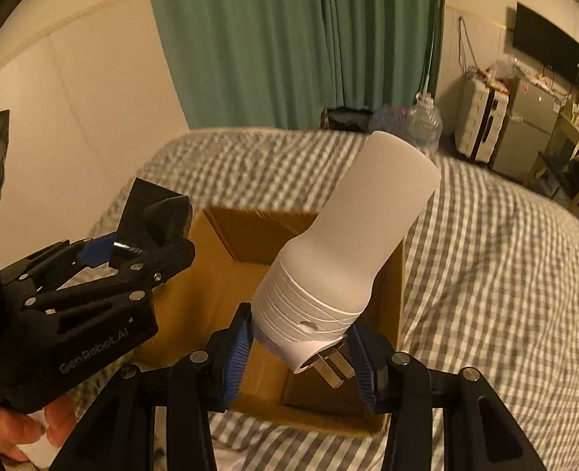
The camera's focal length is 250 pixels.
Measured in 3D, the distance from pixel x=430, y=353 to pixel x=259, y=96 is 131.2 cm.
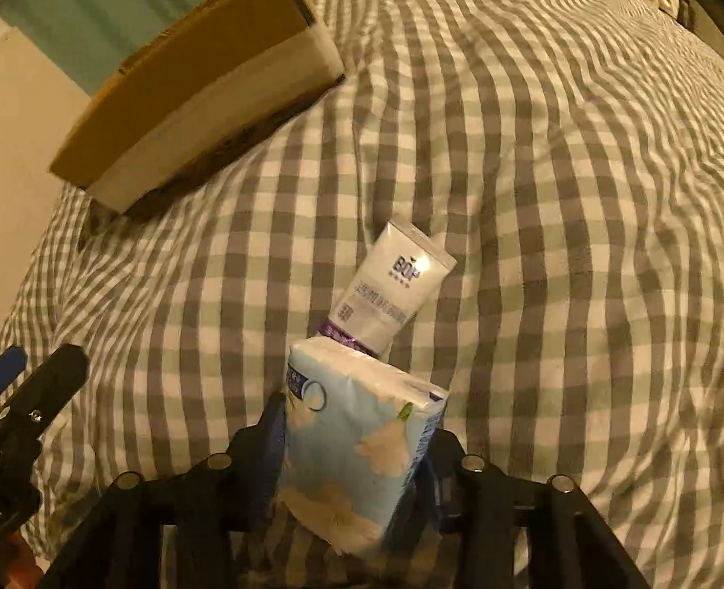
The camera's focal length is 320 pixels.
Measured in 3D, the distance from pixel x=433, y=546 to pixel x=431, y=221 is 13.6 cm.
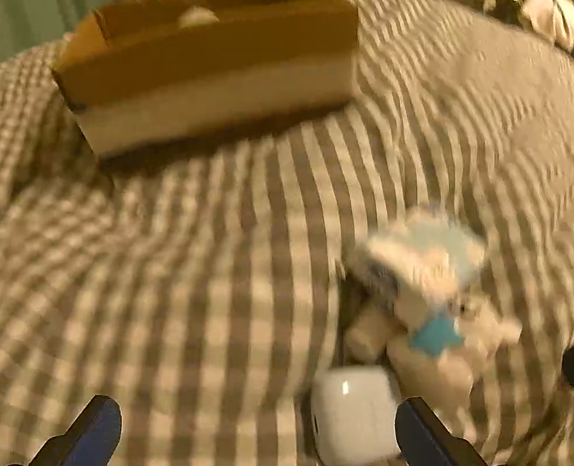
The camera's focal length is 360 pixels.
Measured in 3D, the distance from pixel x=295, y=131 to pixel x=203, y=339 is 18.6 cm.
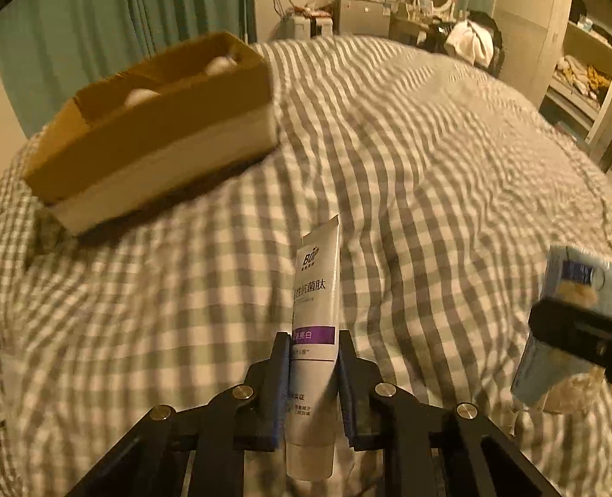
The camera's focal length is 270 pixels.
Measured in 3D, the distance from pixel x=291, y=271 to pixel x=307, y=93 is 23.8 cm.
